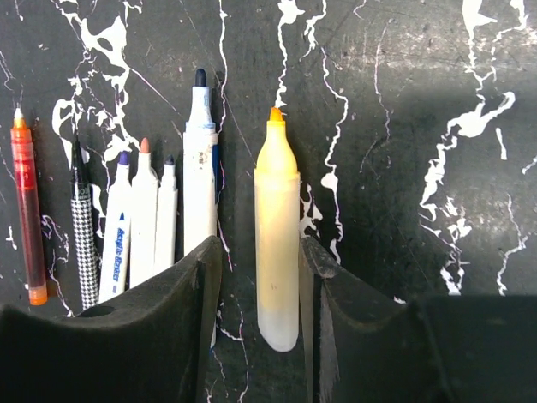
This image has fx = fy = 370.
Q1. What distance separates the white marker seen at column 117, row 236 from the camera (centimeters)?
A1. 19.3

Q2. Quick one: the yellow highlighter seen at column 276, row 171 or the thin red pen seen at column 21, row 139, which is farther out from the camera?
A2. thin red pen

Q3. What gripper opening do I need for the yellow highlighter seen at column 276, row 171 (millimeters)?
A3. 17

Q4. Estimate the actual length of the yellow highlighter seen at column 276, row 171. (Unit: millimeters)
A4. 104

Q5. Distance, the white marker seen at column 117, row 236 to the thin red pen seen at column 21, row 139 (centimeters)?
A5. 7.9

